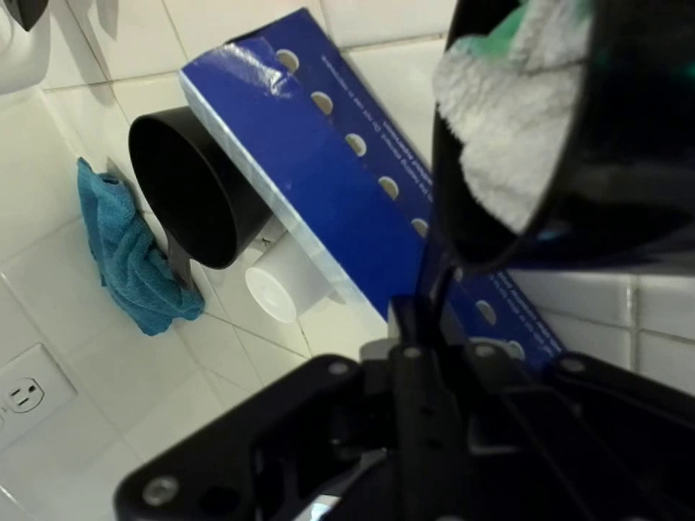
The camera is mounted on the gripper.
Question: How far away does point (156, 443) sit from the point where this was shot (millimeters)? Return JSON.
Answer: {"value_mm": 626}

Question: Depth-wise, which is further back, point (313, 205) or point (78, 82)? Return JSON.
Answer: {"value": "point (78, 82)"}

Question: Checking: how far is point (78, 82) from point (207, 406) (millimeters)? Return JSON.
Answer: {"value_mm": 426}

